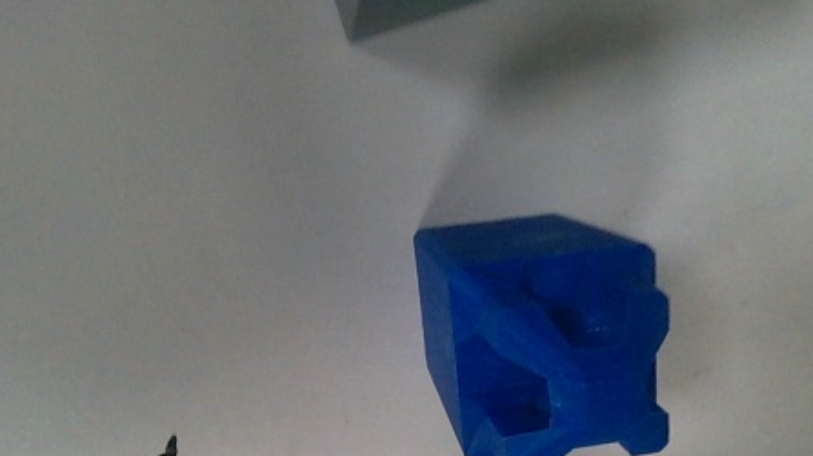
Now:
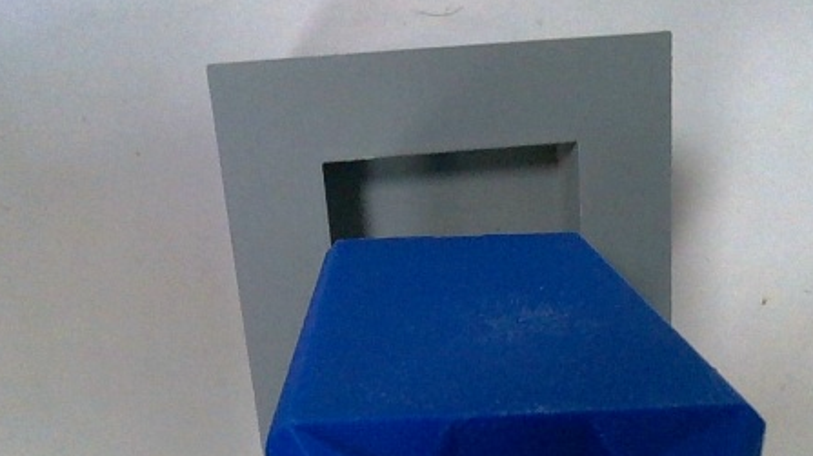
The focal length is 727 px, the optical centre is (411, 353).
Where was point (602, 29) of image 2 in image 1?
out of view
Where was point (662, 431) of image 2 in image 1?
on the gripper
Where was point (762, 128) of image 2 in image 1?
out of view
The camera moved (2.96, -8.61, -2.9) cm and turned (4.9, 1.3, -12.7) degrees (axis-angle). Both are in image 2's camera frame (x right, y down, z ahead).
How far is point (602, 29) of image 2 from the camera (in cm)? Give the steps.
Same point in image 1: out of view, so can't triangulate
Depth ~ 22.4 cm
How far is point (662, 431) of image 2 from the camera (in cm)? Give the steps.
Same point in image 1: it moves with the camera, so can't triangulate
Depth ~ 6.7 cm
